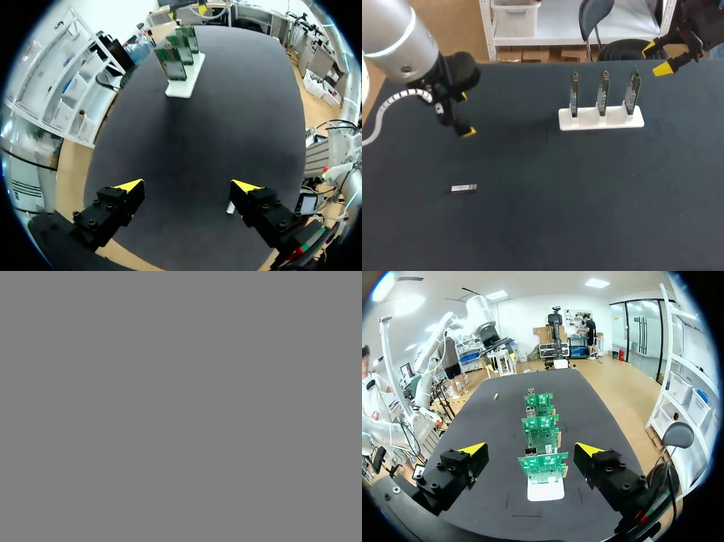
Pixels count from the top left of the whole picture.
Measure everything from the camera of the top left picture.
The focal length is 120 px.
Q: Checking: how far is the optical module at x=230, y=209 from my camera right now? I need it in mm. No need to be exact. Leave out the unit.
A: 214
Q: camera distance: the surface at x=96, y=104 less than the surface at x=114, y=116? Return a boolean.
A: false
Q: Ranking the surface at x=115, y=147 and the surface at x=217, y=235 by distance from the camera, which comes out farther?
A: surface at x=115, y=147
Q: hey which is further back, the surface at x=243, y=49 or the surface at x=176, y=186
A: surface at x=243, y=49
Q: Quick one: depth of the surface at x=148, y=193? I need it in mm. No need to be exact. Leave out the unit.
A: 266
